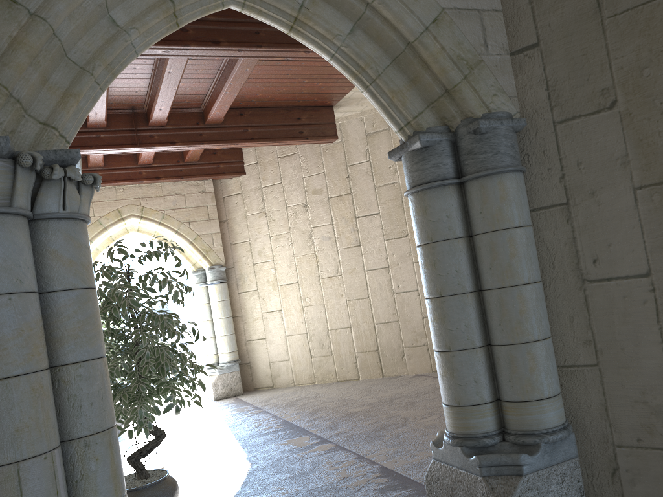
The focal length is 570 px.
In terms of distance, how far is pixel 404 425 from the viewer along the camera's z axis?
4628mm

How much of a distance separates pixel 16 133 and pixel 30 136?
40 mm

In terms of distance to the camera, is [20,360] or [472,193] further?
[472,193]

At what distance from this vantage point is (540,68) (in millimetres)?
2416

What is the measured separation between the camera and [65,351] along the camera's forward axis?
5.87 feet

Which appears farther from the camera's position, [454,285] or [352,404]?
[352,404]

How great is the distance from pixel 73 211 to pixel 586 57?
79.7 inches

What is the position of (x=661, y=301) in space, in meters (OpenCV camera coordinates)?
(1.27, 0.10, 2.20)

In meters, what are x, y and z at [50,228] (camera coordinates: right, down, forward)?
(-0.88, -0.15, 1.81)

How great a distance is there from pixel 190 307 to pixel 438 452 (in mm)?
7354

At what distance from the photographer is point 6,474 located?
1557mm

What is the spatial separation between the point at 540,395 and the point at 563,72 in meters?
1.32

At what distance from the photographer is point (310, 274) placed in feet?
24.7

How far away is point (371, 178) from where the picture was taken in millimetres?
7181

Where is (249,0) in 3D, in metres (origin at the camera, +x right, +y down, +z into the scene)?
(-0.32, -1.06, 2.21)

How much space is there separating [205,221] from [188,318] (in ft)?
7.38

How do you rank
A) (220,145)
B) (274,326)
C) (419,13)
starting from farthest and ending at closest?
(274,326) → (220,145) → (419,13)

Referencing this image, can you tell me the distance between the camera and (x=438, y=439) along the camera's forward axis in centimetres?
263

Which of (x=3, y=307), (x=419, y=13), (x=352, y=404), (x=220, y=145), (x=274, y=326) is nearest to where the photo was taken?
(x=3, y=307)

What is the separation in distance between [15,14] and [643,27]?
7.14ft

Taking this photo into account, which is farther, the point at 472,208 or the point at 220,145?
the point at 220,145

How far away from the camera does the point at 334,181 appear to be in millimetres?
7367

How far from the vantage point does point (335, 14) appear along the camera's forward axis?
2.29 m
